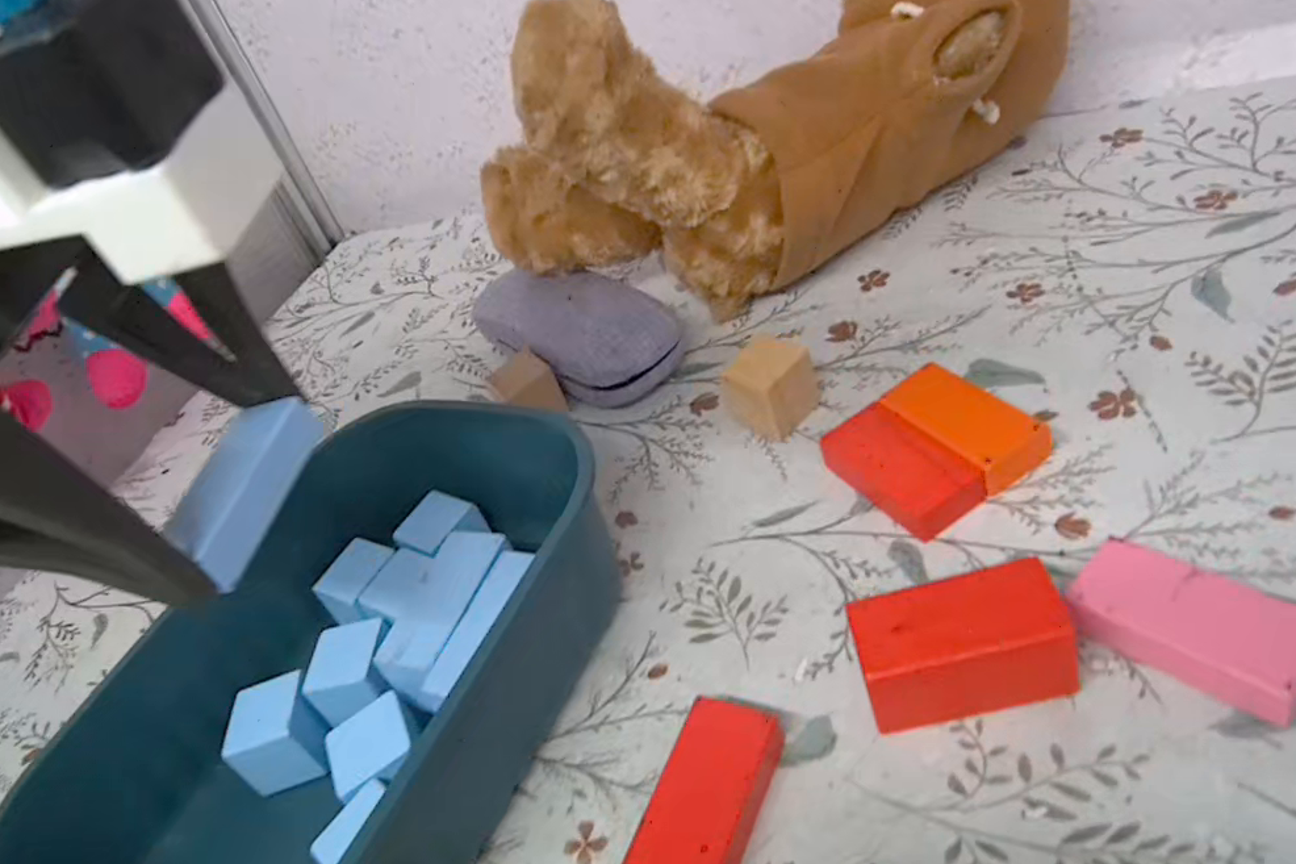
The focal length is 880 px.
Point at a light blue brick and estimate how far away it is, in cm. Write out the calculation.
Position in the image: (275, 734)
Edge pixels: (222, 758), (315, 719)
Apparent size = √((315 − 222)² + (758 − 719)²) = 101 px
Real size ≈ 3.7 cm
Distance = focal length × real size ÷ apparent size = 880 × 3.7 ÷ 101 = 32.2 cm
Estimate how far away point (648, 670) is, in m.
0.336
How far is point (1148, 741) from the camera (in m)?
0.250
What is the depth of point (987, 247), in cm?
43.4
